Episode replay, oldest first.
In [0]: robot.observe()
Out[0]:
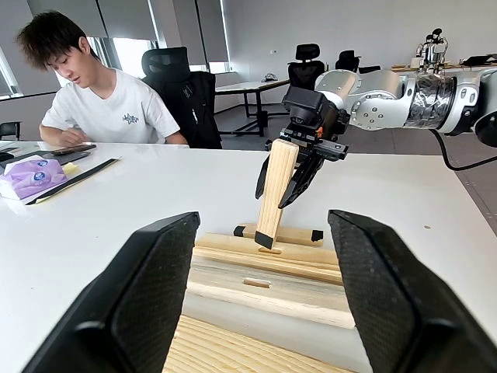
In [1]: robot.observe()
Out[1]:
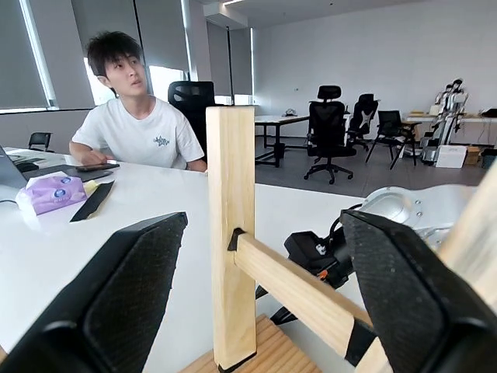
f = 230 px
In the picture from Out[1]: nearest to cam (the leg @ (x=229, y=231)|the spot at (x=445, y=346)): The spot at (x=445, y=346)
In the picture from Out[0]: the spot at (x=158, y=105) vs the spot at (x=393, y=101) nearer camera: The spot at (x=393, y=101)
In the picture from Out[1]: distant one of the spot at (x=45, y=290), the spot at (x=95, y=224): The spot at (x=95, y=224)
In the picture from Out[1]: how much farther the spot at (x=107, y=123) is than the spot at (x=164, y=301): 94.4 centimeters
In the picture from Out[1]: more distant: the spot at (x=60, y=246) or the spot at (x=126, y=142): The spot at (x=126, y=142)
